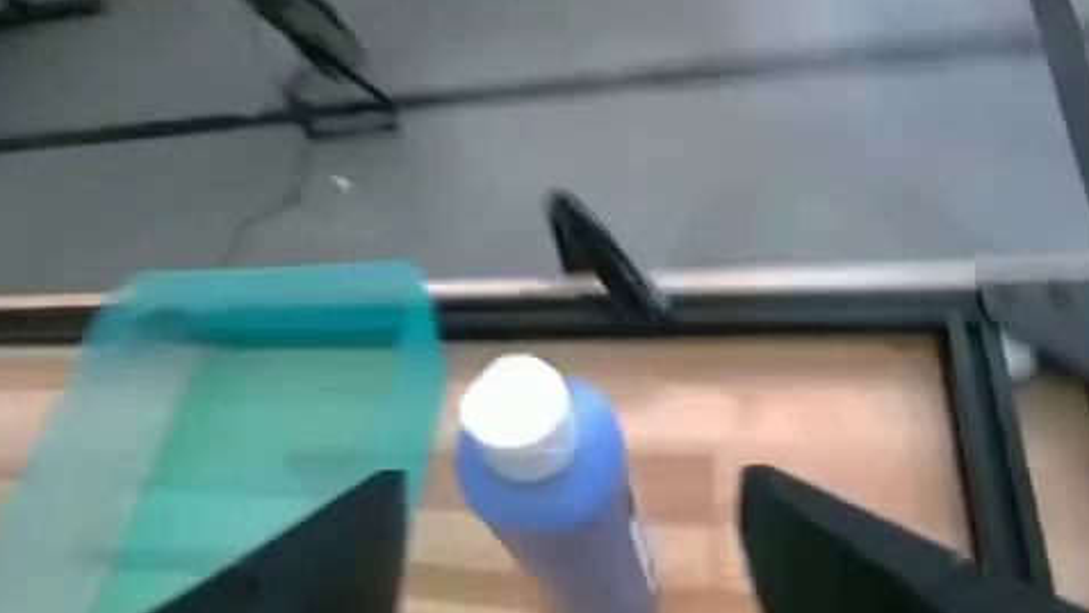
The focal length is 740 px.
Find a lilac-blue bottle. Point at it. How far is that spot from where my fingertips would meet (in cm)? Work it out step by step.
Where the fingertips would meet: pixel (586, 491), depth ≈ 10.9 cm
Lilac-blue bottle: pixel (557, 497), depth ≈ 19.8 cm
Forward = object depth - fingertip depth = 19.8 - 10.9 = 8.9 cm
Right of the fingertips ≈ 0.1 cm
Down from the fingertips ≈ 1.7 cm
Distance = √(forward² + right² + down²) = √(8.9² + 0.1² + 1.7²) = 9.1 cm
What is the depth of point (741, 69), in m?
1.69
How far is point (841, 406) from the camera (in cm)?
33.2
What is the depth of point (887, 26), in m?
1.64
